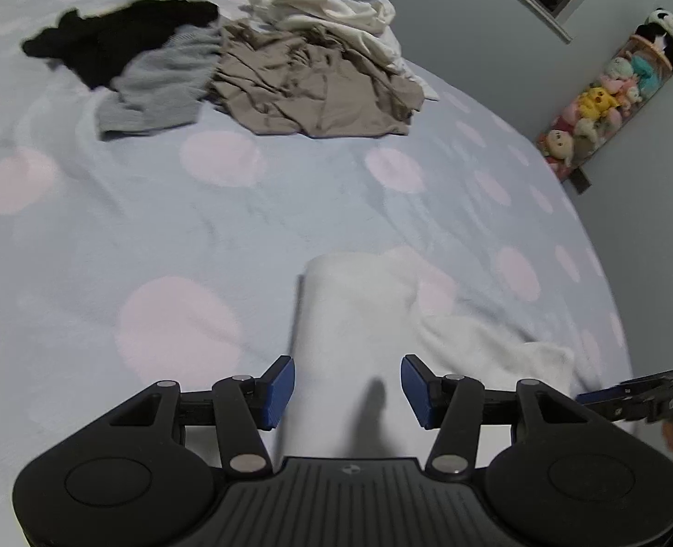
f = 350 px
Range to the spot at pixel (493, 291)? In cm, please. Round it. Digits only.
29
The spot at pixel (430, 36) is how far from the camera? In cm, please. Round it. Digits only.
105
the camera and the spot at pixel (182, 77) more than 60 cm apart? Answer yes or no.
No.
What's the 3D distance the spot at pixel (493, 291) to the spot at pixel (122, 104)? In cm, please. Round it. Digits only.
37
